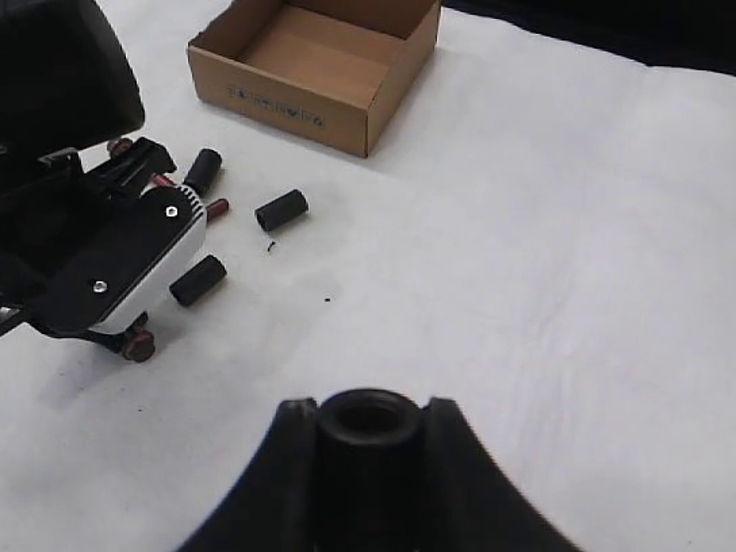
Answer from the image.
> Which is nearest the camera out of the short black cylindrical sleeve seen at [364, 480] and the open brown cardboard box seen at [283, 103]?
The short black cylindrical sleeve is closer.
> Which is nearest the camera out of the surface at [85, 296] and the surface at [241, 176]?
The surface at [85, 296] is closer.
> Which is nearest the camera out of the surface at [617, 131] and the surface at [140, 475]?
The surface at [140, 475] is closer.
> Which is nearest the camera out of the surface at [7, 443] and the surface at [194, 0]?
The surface at [7, 443] is closer.
> How far does the camera sit from the surface at [735, 526]? I need it in m.
I'd say 0.357 m.
> Let me check the distance from the open brown cardboard box seen at [283, 103] to the short black cylindrical sleeve seen at [364, 480]. I need it in m.
Around 0.393 m.
